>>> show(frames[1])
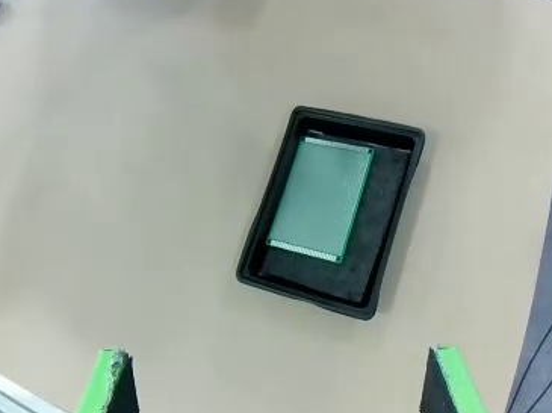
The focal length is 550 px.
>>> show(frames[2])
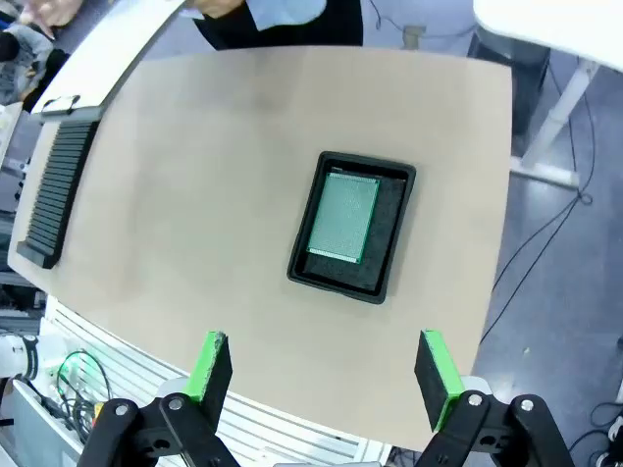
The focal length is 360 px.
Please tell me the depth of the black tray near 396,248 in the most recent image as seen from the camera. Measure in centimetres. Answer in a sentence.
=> The distance between the lens and the black tray near 396,248 in the most recent image is 47.1 centimeters.
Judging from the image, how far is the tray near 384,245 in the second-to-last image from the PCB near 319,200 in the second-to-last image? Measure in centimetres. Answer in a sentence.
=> Going straight from the tray near 384,245 in the second-to-last image to the PCB near 319,200 in the second-to-last image covers 8.2 centimeters.
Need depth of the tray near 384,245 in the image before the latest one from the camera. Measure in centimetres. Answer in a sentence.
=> The depth at the tray near 384,245 in the image before the latest one is 49.1 centimeters.
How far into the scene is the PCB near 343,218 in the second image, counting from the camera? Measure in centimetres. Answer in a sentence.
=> The distance from the camera to the PCB near 343,218 in the second image is 48.7 centimeters.
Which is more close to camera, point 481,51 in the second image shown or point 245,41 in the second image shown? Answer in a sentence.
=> Looking at point 481,51 in the second image shown and point 245,41 in the second image shown, the camera sits closer to point 245,41 in the second image shown.
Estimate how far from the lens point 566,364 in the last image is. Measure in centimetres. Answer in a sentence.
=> The range from the camera to point 566,364 in the last image is 107.8 centimeters.
